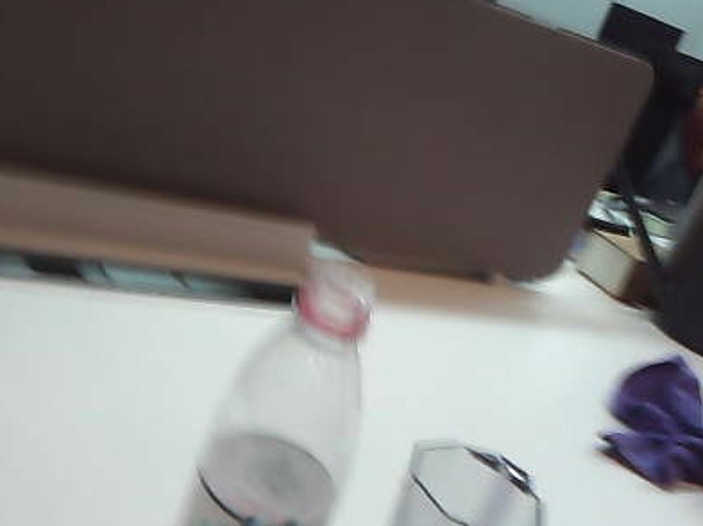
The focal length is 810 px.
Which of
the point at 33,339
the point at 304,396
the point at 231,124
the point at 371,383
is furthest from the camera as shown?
the point at 231,124

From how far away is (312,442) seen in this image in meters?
0.34

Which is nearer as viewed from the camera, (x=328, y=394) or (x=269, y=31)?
(x=328, y=394)

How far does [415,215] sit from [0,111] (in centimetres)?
47.9

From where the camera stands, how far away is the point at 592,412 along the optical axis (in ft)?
2.85

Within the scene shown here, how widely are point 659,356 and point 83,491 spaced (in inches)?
32.88

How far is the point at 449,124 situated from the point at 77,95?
0.42 metres

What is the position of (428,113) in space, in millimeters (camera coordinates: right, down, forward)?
(88, -172, 925)

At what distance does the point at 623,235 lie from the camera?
1419 mm

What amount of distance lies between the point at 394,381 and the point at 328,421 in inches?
17.46

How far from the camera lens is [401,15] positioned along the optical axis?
85.1 centimetres

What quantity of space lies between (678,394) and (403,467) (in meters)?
0.40

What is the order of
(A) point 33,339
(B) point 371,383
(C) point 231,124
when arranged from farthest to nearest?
(C) point 231,124 > (B) point 371,383 > (A) point 33,339

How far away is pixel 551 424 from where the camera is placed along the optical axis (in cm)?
80.7

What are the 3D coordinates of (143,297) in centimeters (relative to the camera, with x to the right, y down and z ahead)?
(-19.1, 3.2, 75.0)

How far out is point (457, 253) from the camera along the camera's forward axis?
41.32 inches

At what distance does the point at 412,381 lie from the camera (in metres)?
0.79

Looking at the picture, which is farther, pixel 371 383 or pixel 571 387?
pixel 571 387

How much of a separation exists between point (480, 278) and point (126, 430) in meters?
0.67

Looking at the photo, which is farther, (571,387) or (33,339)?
(571,387)

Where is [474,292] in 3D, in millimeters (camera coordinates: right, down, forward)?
(164, 39, 1078)

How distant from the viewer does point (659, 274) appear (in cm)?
121.4

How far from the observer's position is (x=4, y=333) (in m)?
0.62
